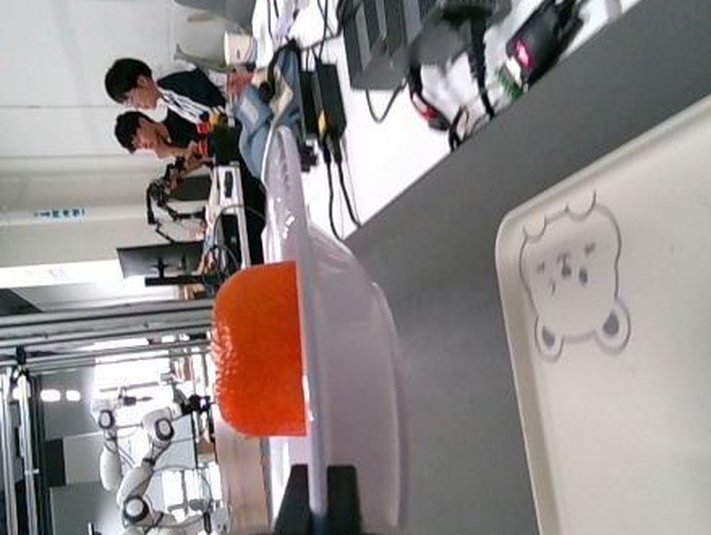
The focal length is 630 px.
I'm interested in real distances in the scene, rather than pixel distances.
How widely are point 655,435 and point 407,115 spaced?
0.447m

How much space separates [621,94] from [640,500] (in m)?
0.239

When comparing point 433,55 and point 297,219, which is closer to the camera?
point 297,219

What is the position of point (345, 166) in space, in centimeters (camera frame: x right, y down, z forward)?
(-1.4, -14.7, 92.1)

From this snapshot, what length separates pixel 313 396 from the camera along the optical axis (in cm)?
15.1

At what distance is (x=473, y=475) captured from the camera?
22.75 inches

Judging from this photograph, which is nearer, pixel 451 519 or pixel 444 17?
pixel 444 17

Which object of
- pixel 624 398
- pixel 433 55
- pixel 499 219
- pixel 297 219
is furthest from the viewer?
pixel 433 55

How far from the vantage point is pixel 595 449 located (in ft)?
1.324

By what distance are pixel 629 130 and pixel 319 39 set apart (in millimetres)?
710

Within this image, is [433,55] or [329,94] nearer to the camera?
[433,55]

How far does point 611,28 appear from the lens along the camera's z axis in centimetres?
37.0

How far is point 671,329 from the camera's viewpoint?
33.9 cm

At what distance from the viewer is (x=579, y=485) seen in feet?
1.384

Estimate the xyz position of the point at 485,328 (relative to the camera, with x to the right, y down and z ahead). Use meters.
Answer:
(0.112, 0.053, 0.542)

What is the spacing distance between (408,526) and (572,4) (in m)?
0.598

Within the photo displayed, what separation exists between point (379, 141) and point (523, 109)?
1.105 feet

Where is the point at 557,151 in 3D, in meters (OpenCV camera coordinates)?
(0.137, -0.078, 0.426)

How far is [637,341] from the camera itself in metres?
0.364

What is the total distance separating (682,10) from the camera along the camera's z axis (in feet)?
1.055

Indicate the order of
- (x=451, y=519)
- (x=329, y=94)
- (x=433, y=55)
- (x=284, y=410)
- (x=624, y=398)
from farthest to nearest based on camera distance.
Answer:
1. (x=329, y=94)
2. (x=451, y=519)
3. (x=433, y=55)
4. (x=624, y=398)
5. (x=284, y=410)

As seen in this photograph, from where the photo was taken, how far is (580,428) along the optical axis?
1.369ft

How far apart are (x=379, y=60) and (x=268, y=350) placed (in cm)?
47.0
